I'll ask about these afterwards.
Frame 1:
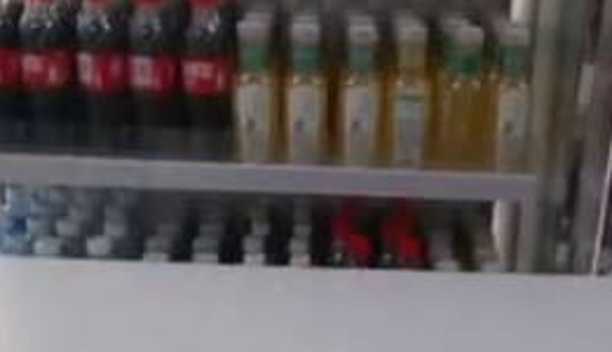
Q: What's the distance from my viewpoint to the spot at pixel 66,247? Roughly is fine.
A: 117 centimeters
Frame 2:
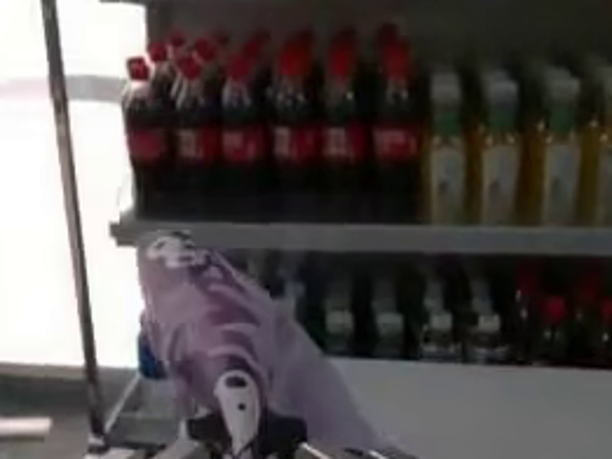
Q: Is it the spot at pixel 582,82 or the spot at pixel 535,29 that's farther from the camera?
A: the spot at pixel 535,29
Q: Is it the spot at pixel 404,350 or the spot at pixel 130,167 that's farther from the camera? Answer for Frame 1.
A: the spot at pixel 130,167
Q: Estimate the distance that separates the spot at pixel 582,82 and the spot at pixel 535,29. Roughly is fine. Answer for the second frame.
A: 28 centimeters
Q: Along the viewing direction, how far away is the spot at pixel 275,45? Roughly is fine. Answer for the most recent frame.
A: 125 centimeters
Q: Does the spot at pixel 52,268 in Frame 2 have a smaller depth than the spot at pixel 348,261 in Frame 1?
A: no
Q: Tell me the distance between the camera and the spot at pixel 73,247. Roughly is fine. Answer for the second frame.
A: 107 centimeters
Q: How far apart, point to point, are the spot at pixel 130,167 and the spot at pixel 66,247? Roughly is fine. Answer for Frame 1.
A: 18 centimeters
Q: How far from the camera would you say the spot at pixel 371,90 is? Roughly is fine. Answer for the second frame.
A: 112 centimeters
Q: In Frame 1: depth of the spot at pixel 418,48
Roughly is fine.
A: 108 centimeters
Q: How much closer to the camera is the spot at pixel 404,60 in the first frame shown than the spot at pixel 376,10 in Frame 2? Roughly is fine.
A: 27 centimeters
